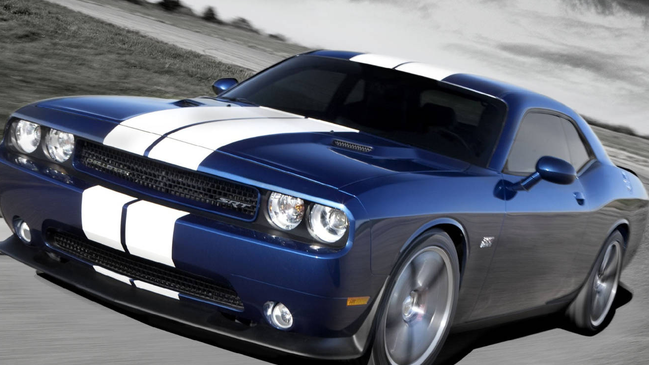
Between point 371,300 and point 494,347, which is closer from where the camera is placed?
point 371,300

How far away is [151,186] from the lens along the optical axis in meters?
3.67

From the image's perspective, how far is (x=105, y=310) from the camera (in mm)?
4202

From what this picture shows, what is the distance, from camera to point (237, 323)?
3.58 metres

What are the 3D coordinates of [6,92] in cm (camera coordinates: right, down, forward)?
(-333, -95, 1028)

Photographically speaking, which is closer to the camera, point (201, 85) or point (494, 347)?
point (494, 347)

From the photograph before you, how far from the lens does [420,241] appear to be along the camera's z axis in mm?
3814

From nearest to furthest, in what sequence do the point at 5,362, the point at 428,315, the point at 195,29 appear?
the point at 5,362 < the point at 428,315 < the point at 195,29

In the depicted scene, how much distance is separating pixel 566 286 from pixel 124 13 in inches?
955

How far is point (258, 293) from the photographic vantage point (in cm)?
347

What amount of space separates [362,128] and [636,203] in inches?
93.8

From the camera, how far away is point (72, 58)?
14298 millimetres

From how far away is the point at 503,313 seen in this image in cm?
471

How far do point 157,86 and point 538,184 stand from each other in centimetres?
985

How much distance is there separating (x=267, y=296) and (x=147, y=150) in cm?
72

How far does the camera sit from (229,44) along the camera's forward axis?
26895mm

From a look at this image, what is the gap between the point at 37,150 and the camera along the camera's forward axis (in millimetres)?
4074

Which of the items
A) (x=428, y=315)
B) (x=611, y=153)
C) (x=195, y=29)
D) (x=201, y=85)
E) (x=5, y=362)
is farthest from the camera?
(x=195, y=29)

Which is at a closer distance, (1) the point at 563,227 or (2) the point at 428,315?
(2) the point at 428,315

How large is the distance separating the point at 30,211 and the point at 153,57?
13.4 metres

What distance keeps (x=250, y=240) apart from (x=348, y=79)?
205 centimetres

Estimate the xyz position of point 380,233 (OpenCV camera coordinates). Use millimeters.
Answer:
(203, 183, 3544)

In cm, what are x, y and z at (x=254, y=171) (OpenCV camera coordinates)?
(-25, -4, 354)
